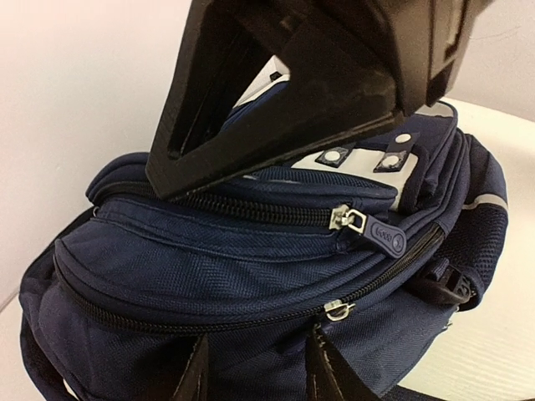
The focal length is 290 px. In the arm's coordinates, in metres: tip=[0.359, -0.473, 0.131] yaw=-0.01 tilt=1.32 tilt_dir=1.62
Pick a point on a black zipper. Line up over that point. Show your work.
Black zipper: at (118, 322)
Spot straight below the gripper: (268, 351)
Gap right in the picture ≈ -0.049 m
Gap up in the picture ≈ 0.000 m
Picture right, in the arm's axes = (cos(yaw), sin(yaw)) = (cos(-0.01), sin(-0.01)) = (1.000, -0.010)
Picture up, in the arm's axes = (-sin(yaw), cos(yaw)) = (0.010, 1.000)
Move = gap right · picture right + gap up · picture up = -0.049 · (1.000, -0.010) + 0.000 · (0.010, 1.000) = (-0.049, 0.000) m
Target = tip + move = (0.359, -0.473) + (-0.049, 0.000) = (0.310, -0.473) m
Length of the move = √((-0.049)² + 0.000²) = 0.049 m
Already lined up (within 0.02 m)? 0.049 ≥ 0.02, so no
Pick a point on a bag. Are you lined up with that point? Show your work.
Bag: at (302, 280)
Spot straight below the gripper: (268, 351)
Gap right in the picture ≈ 0.017 m
Gap up in the picture ≈ 0.021 m
Picture right, in the arm's axes = (cos(yaw), sin(yaw)) = (cos(-0.01), sin(-0.01)) = (1.000, -0.010)
Picture up, in the arm's axes = (-sin(yaw), cos(yaw)) = (0.010, 1.000)
Move = gap right · picture right + gap up · picture up = 0.017 · (1.000, -0.010) + 0.021 · (0.010, 1.000) = (0.017, 0.021) m
Target = tip + move = (0.359, -0.473) + (0.017, 0.021) = (0.376, -0.452) m
Length of the move = √(0.017² + 0.021²) = 0.027 m
Lined up (within 0.02 m)? 0.027 ≥ 0.02, so no
